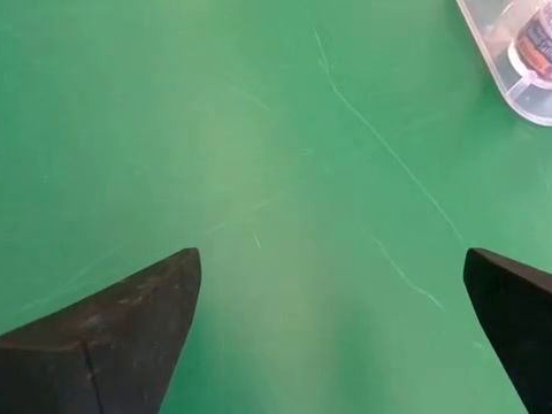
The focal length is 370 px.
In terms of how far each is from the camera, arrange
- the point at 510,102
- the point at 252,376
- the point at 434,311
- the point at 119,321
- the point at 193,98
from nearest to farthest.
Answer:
the point at 119,321
the point at 252,376
the point at 434,311
the point at 193,98
the point at 510,102

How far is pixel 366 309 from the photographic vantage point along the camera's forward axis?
5.80 inches

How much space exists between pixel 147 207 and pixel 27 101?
0.231 ft

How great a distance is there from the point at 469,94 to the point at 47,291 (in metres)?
0.224

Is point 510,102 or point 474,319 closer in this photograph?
point 474,319

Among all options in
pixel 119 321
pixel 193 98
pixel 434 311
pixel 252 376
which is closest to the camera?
pixel 119 321

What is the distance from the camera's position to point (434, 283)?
0.513 feet

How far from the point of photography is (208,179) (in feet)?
0.526

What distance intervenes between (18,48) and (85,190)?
0.258 feet

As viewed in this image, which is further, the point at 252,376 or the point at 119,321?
the point at 252,376

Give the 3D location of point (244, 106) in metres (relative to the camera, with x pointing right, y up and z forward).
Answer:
(-0.015, 0.048, 0.179)

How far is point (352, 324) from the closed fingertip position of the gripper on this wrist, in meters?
0.047

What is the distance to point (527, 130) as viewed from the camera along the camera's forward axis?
204mm

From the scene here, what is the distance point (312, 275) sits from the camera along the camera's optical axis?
0.150 metres

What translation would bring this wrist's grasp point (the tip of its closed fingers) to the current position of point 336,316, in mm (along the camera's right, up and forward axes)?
(7, -24, 36)

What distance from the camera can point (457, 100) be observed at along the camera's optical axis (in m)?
0.204

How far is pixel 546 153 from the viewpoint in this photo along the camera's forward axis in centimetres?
19.9

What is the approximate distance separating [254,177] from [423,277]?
85 millimetres

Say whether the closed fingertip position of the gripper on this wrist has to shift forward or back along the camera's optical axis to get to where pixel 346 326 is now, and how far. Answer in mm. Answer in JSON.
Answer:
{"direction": "forward", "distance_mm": 35}

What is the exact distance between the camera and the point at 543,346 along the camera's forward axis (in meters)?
0.077

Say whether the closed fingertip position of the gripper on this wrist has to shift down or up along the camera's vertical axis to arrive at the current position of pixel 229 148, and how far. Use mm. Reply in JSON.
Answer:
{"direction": "up", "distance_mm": 45}

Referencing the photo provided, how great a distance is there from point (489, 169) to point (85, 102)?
196 mm

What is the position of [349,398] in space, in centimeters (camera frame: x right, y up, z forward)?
(2.6, -6.9, 13.3)

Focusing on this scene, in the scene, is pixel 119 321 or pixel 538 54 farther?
pixel 538 54

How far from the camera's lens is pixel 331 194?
0.166 metres

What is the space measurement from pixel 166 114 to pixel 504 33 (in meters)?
0.211

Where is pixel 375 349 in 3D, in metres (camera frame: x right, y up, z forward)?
(0.038, -0.055, 0.141)
